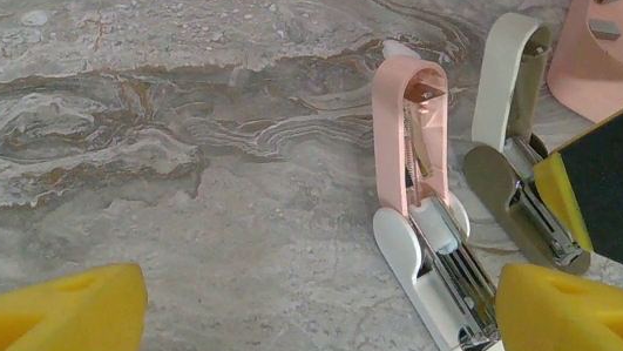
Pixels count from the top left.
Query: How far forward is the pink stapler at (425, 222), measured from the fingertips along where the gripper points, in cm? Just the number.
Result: 6.9
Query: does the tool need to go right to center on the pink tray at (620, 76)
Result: Yes.
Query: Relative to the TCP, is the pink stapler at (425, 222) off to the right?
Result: Yes.
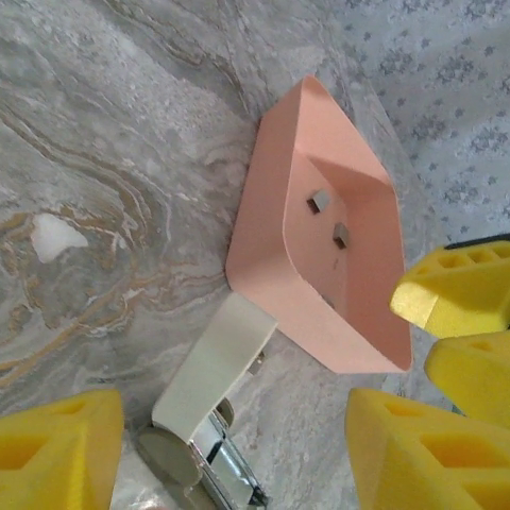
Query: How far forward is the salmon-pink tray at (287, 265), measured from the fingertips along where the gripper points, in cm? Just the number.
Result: 9.6
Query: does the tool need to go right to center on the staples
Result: Yes.
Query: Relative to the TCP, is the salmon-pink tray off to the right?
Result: Yes.
